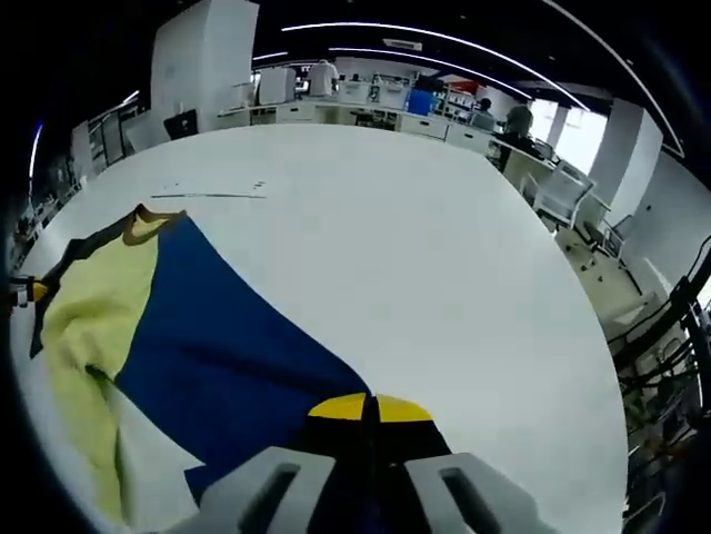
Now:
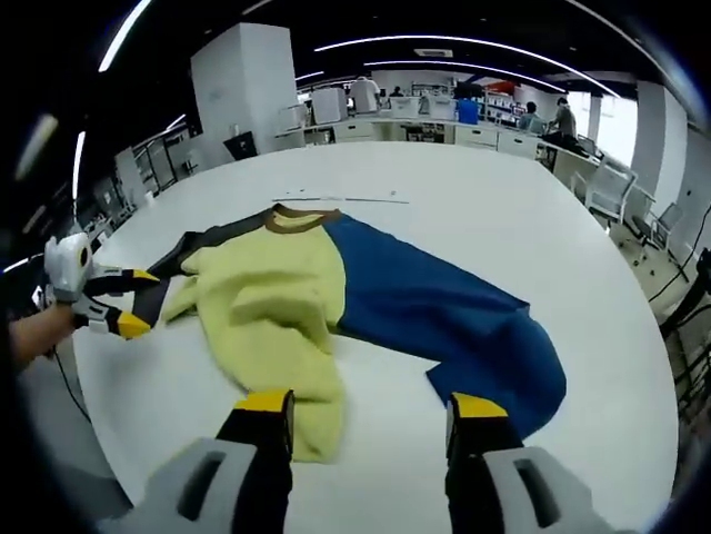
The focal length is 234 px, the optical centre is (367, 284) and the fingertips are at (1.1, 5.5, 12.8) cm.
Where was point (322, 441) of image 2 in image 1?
out of view
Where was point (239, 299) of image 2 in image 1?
[62, 335]
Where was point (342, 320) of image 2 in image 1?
[119, 377]
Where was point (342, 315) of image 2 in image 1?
[121, 369]
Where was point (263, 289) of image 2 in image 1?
[78, 325]
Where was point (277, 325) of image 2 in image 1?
[78, 372]
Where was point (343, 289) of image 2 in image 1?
[133, 332]
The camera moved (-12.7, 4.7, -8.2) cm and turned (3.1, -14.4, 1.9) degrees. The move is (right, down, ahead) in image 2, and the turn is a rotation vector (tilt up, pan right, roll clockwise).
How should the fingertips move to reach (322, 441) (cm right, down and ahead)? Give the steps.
In image 1: out of view, so can't triangulate
Depth by eye ≈ 13.5 cm
Right of the camera ≈ -3.1 cm
Down from the camera ≈ 10.9 cm
From the fingertips = (right, down, depth) − fingertips = (-3.1, 10.9, 13.5) − (1.1, 5.5, 12.8) = (-4.2, 5.4, 0.7) cm
Between the fingers? no
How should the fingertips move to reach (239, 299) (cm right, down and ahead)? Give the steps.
In image 1: (62, 335)
Lens distortion: too large to triangulate
Depth by eye ≈ 20.1 cm
Right of the camera ≈ -12.3 cm
Down from the camera ≈ 1.4 cm
From the fingertips = (right, down, depth) − fingertips = (-12.3, 1.4, 20.1) − (1.1, 5.5, 12.8) = (-13.4, -4.1, 7.3) cm
Between the fingers? no
